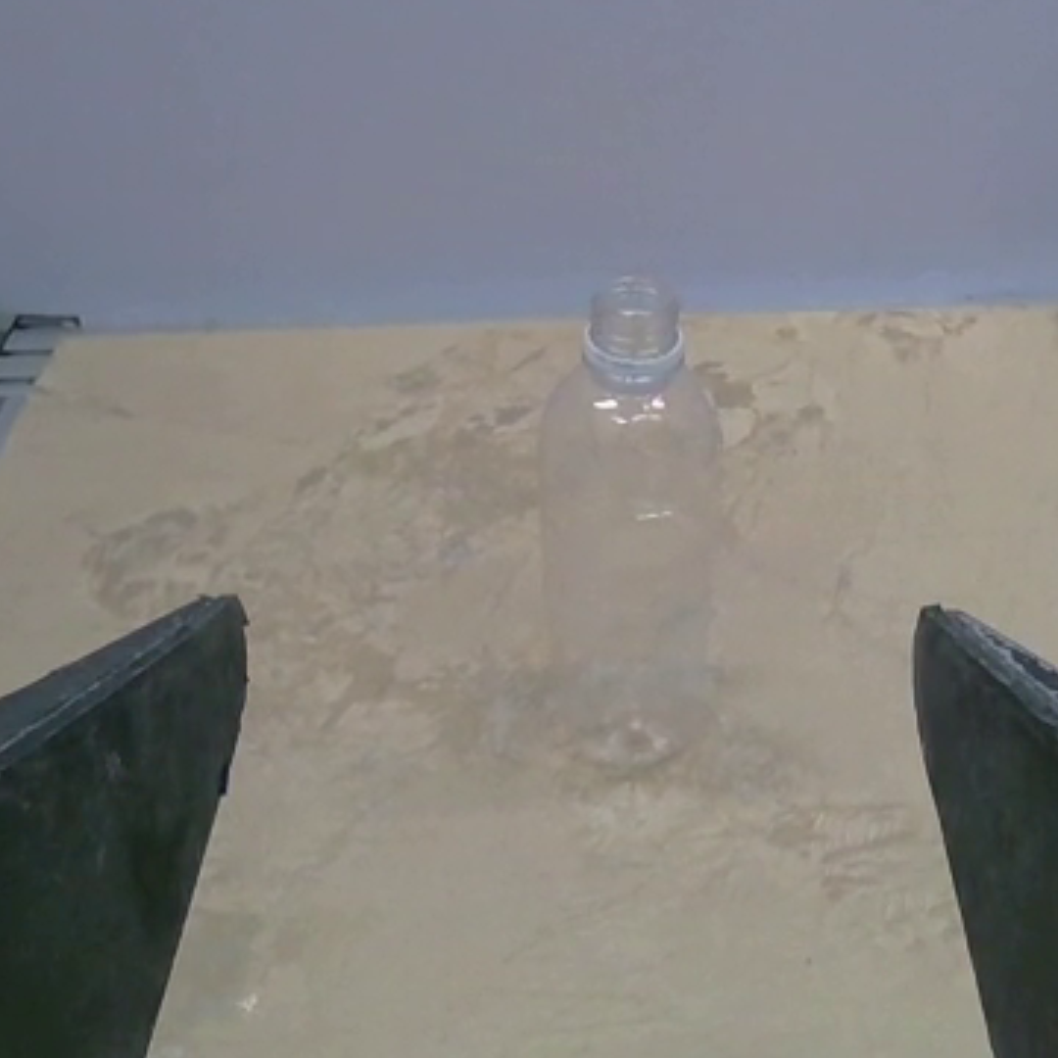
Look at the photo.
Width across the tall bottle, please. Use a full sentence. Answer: From the image, the width of the tall bottle is estimated at 6.0 centimeters.
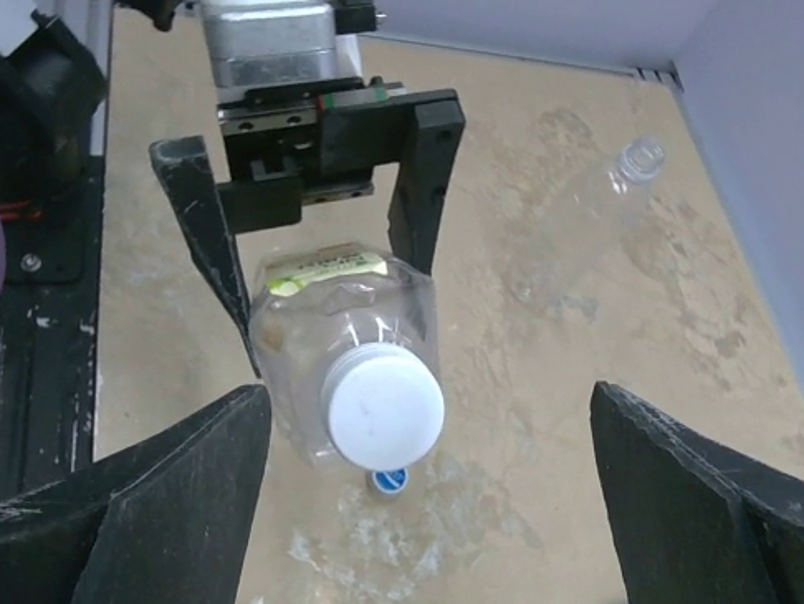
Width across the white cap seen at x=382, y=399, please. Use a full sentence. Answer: From the image, the width of the white cap seen at x=382, y=399 is estimated at 3.8 centimeters.
